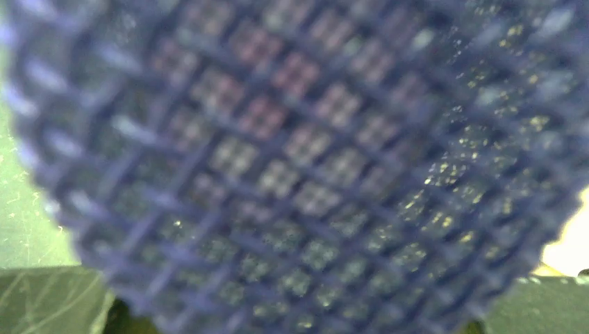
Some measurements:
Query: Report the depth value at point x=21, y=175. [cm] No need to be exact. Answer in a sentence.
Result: The distance between the lens and point x=21, y=175 is 43 centimetres.
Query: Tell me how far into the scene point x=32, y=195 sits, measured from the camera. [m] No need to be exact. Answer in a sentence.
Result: The distance from the camera to point x=32, y=195 is 0.42 metres.
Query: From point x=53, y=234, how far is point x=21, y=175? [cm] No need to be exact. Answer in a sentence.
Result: The distance of point x=53, y=234 from point x=21, y=175 is about 11 centimetres.
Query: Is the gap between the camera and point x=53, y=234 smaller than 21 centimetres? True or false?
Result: False
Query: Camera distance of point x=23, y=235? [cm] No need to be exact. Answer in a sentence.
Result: Along the camera's viewing axis, point x=23, y=235 is 40 centimetres out.
